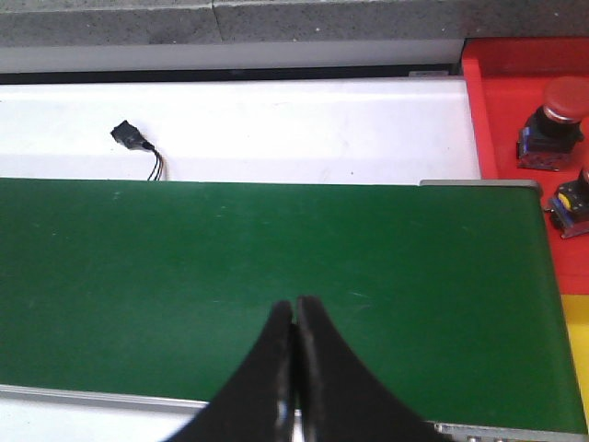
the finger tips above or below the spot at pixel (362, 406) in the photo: above
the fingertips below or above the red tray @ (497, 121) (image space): below
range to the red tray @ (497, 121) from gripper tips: 36cm
